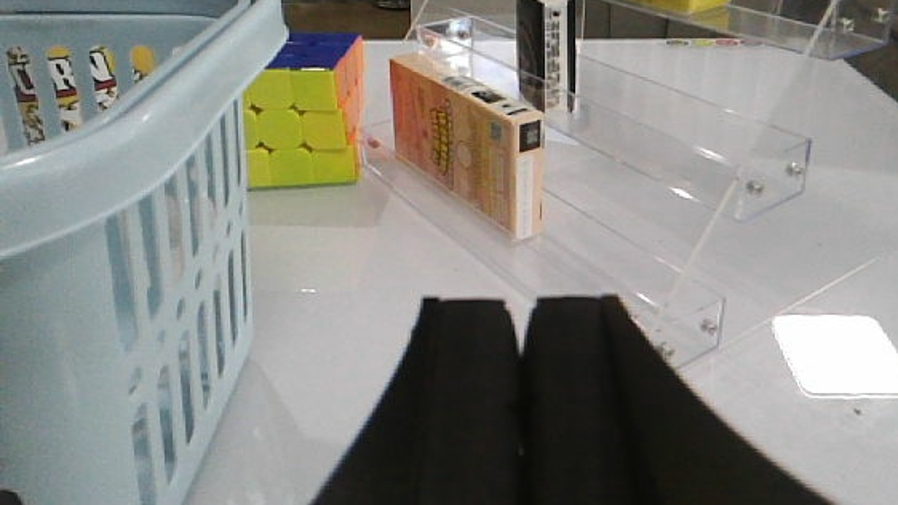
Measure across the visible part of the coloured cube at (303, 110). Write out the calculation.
Real size ~ 11.5 cm
Edges: (303, 32), (303, 184)
Size in pixels = 184 - 32 = 152 px
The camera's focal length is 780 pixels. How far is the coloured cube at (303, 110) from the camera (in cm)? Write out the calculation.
Distance = focal length * real size / size in pixels = 780 * 11.5 / 152 = 59.0 cm
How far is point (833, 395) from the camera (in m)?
0.380
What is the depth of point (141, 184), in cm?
20.4
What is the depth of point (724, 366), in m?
0.397
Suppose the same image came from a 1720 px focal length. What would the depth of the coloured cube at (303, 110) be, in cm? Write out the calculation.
Distance = focal length * real size / size in pixels = 1720 * 11.5 / 152 = 130.1 cm
